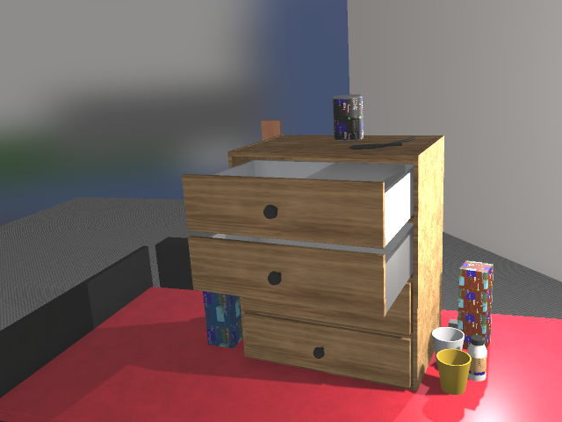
### Which of these is closer to the viewer: the point at (466, 370) or the point at (366, 265)? Answer in a sentence.
Comparing the point at (466, 370) with the point at (366, 265), the nearer to the camera is the point at (366, 265).

### Which is at a greater distance from the camera, the box located at (223, 319) or the point at (378, 360)? Answer in a sentence.
Comparing how far the box located at (223, 319) and the point at (378, 360) are from the camera, the farther is the box located at (223, 319).

### Which is closest to the camera between the point at (359, 137) and the point at (302, 282)? Answer in a sentence.
Between the point at (359, 137) and the point at (302, 282), the one more in the foreground is the point at (302, 282).

### If I'm looking through this camera, how far away is the can located at (348, 118)? Roughly is fine. Answer in a sentence.
The can located at (348, 118) has a depth from the camera of 137 centimeters.

### How far from the camera would you say the point at (416, 352) is? Roughly is fine. Answer in a sentence.
From the lens, the point at (416, 352) is about 126 centimeters away.

### What's the depth to the point at (443, 145)? Roughly is fine. Answer in a sentence.
The distance from the camera to the point at (443, 145) is 139 centimeters.

